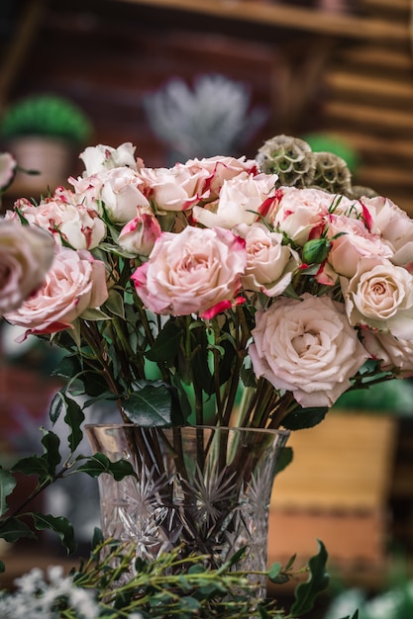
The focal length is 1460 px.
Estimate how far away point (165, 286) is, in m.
0.964
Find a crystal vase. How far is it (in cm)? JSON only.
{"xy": [191, 489], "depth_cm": 106.1}
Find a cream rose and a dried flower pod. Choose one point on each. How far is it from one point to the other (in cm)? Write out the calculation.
Cream rose: at (307, 349), depth ~ 100.6 cm
Dried flower pod: at (287, 160), depth ~ 112.3 cm
Gap in the image plane ~ 14.2 cm
Depth gap = 112.3 - 100.6 = 11.7 cm
Straight-line distance = sqrt(gap in the image plane**2 + depth gap**2) = sqrt(14.2**2 + 11.7**2) = 18.4 cm
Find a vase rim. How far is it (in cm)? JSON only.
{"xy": [195, 428], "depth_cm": 105.1}
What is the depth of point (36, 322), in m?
0.976
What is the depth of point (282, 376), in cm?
98.9
